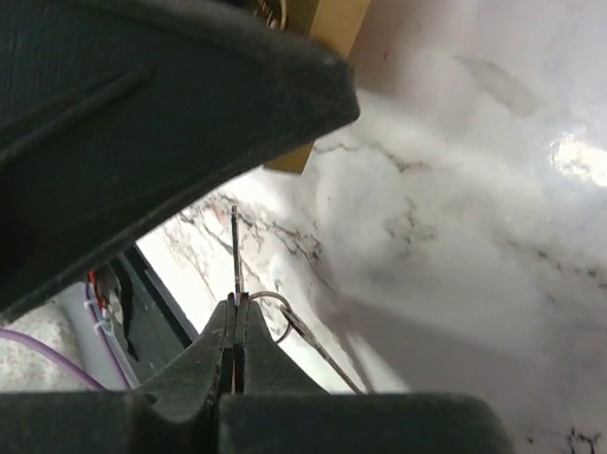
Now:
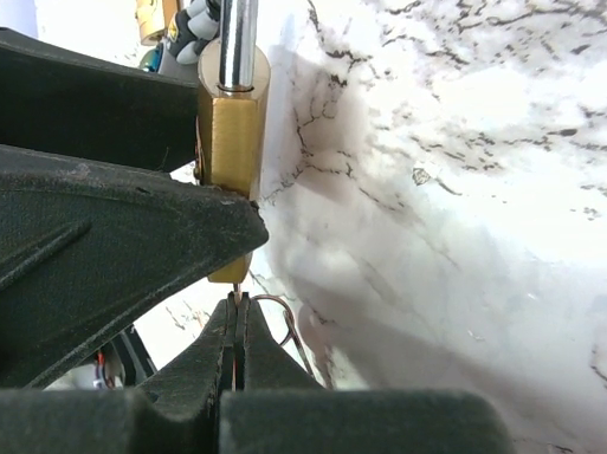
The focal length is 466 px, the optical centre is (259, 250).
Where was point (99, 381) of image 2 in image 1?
[91, 301]
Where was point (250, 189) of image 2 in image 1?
moved
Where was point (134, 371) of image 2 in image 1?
[130, 285]
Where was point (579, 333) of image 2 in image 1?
out of view
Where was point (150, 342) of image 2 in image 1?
[151, 246]
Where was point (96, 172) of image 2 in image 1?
moved
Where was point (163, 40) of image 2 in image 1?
out of view
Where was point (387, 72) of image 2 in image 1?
out of view
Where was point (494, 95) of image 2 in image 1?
out of view
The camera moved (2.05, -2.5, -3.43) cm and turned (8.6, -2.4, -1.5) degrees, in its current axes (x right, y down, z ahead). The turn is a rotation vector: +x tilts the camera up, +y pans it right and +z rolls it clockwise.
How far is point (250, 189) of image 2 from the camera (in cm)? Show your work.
Match in image 1: it moved, so can't triangulate
Depth by eye ≈ 9.7 cm
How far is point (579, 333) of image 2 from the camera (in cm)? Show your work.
Match in image 1: out of view, so can't triangulate
Depth by eye ≈ 8.3 cm
